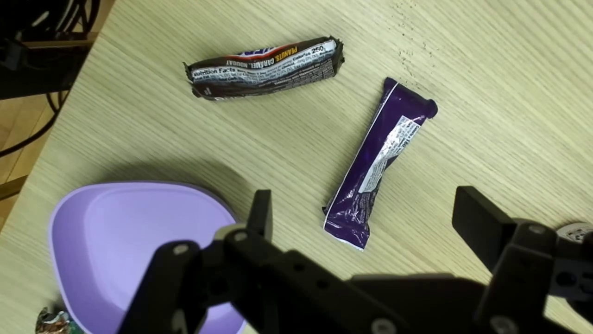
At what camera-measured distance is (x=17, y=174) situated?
115.2 centimetres

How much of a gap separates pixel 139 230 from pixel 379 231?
0.773ft

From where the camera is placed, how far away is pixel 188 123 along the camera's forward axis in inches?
11.85

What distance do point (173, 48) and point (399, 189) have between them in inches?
9.10

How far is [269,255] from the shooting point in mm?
100

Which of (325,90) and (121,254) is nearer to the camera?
(325,90)

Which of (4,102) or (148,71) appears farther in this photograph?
(4,102)

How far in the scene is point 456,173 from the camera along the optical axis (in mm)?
300

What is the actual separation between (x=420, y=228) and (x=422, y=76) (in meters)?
0.14

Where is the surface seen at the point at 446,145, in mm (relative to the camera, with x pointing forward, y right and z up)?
(293, 127, 15)

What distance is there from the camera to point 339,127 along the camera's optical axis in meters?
0.29

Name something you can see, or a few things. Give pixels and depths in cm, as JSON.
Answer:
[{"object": "purple-wrapped bar", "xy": [370, 172], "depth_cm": 27.6}, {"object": "shallow purple plate", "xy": [134, 241], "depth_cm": 34.0}, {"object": "brown-wrapped bar", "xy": [264, 69], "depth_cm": 26.6}]

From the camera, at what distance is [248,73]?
0.859ft

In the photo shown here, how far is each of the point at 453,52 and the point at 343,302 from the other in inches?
10.03

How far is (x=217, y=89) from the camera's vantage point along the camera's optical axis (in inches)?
10.49

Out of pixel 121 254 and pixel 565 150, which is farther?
pixel 121 254

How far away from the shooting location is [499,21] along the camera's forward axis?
26.1 cm

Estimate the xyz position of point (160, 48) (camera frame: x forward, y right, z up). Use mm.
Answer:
(283, -116, 96)
